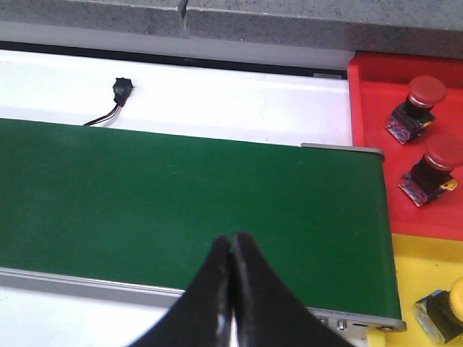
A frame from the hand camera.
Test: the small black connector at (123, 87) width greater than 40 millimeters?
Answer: no
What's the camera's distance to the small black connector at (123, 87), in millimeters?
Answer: 471 millimeters, roughly.
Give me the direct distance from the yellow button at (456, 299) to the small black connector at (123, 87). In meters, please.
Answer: It comes to 0.421 meters.
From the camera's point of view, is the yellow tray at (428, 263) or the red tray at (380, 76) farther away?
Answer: The red tray sits farther back.
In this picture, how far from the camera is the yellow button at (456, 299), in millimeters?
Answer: Roughly 261 millimeters.
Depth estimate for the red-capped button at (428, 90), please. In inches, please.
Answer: 14.7 inches, roughly.
